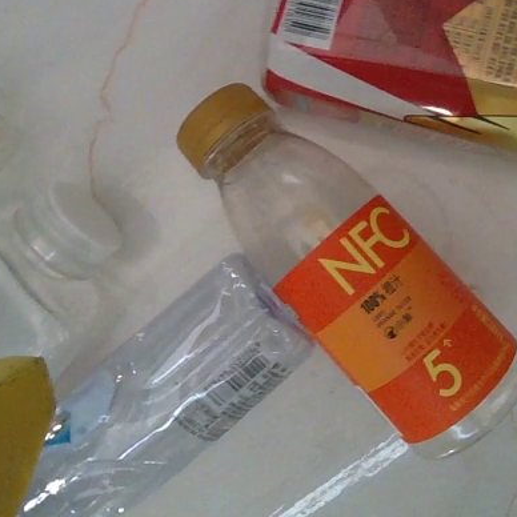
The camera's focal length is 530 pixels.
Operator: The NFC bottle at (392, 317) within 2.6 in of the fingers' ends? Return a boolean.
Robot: false
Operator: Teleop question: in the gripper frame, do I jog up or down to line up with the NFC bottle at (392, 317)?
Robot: In the end effector's frame, the vertical direction toward the NFC bottle at (392, 317) is down.
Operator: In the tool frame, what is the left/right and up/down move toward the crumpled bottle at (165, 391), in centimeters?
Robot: Go 5.5 cm to the left and 8.6 cm down.
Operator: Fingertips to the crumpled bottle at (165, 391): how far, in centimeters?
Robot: I'd put it at 12.8 cm.
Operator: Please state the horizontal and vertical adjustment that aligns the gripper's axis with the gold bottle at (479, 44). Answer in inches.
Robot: The alignment correction needed for the gold bottle at (479, 44) in gripper coordinates is 2.2 in to the right and 1.6 in up.
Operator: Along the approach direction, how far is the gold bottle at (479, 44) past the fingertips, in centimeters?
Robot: The gold bottle at (479, 44) is 11.0 cm ahead.
